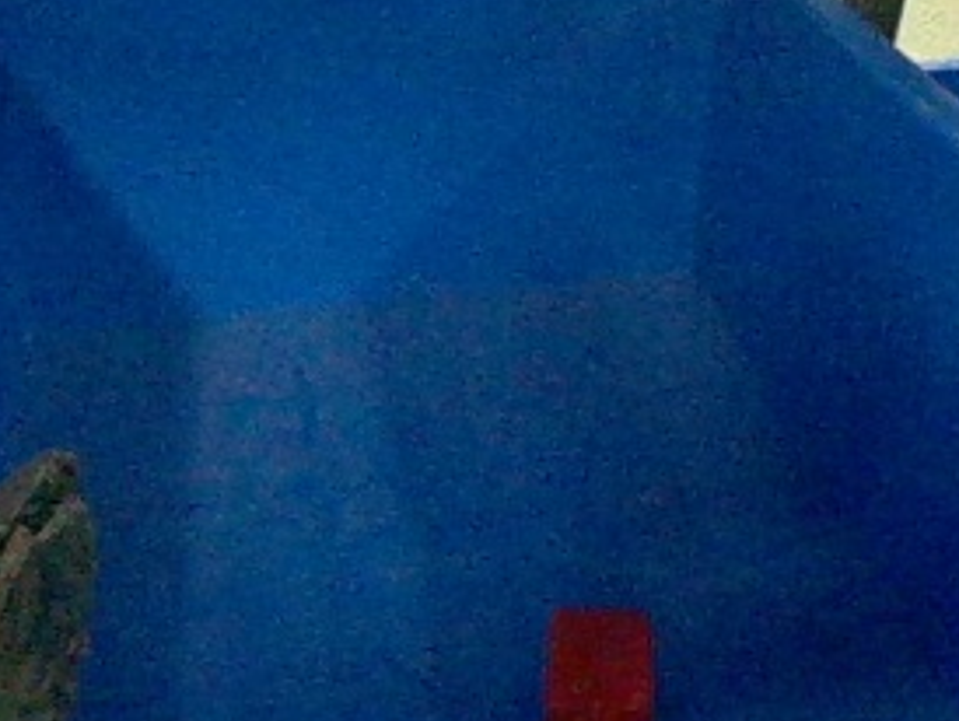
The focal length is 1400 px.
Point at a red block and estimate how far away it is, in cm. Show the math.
Position in the image: (600, 649)
Endpoints: (547, 719), (652, 719)
Size in the image = 652 - 547 = 105 px
Physical size ≈ 3.0 cm
Distance = focal length · physical size / size in the image = 1400 · 3.0 / 105 = 40.0 cm
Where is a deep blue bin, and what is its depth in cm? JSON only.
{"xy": [467, 292], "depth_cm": 65.7}
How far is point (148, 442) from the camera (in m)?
0.56
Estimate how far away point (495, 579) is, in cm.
49.8
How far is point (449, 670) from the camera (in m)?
0.46
